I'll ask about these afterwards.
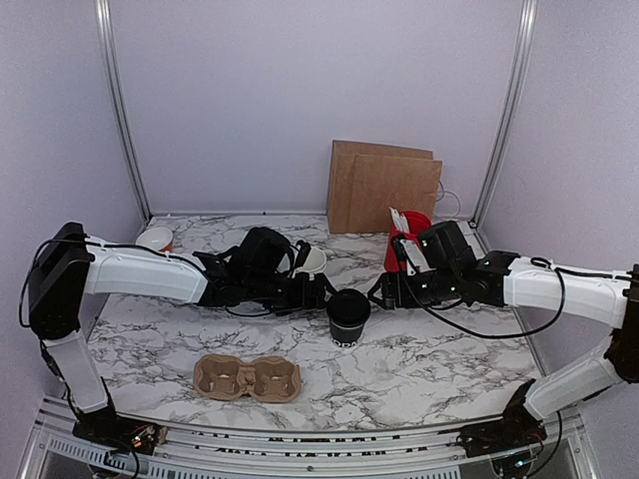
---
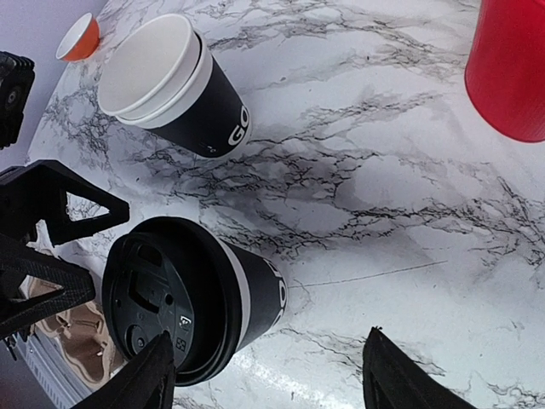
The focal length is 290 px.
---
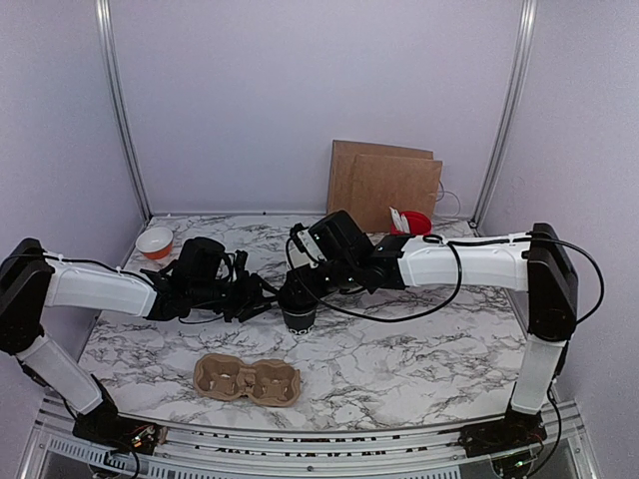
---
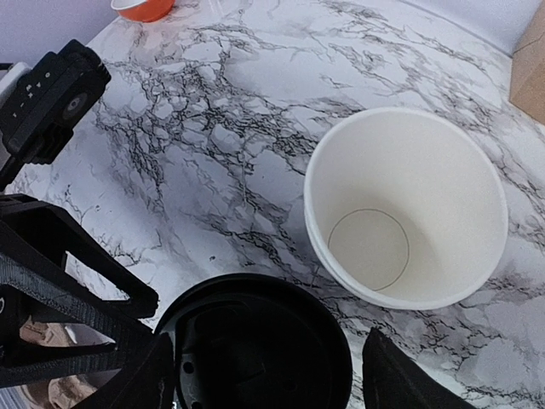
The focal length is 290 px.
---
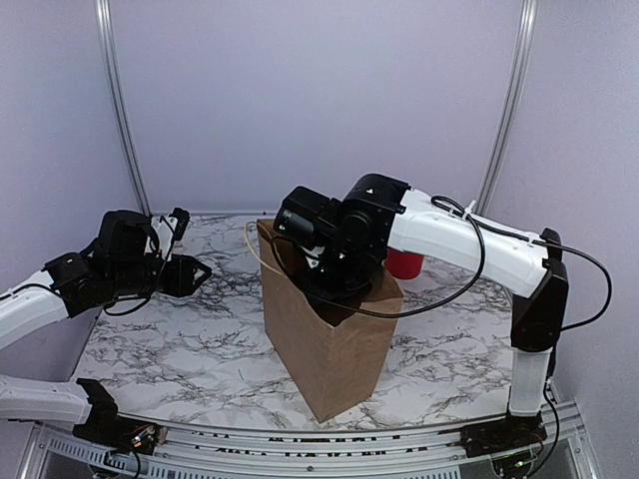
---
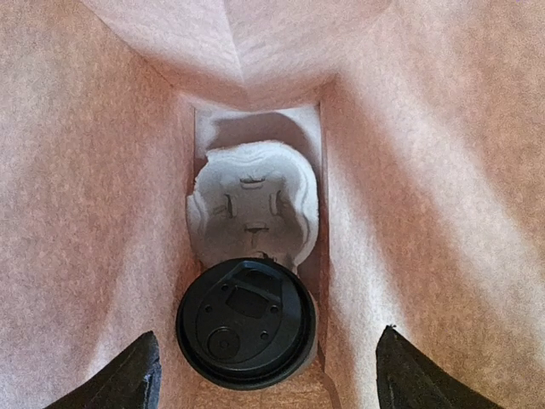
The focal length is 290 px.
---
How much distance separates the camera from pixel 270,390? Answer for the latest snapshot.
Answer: 22.2 centimetres
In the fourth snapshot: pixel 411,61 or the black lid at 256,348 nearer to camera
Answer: the black lid at 256,348
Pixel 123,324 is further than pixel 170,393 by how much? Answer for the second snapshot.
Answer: 4.5 centimetres
